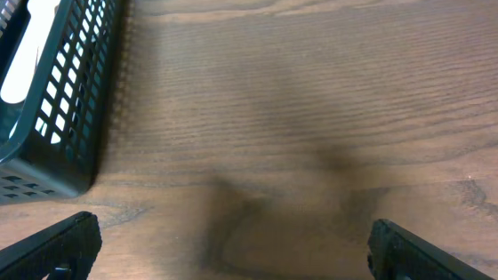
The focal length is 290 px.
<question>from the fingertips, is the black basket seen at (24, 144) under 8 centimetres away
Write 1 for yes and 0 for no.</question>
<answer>0</answer>
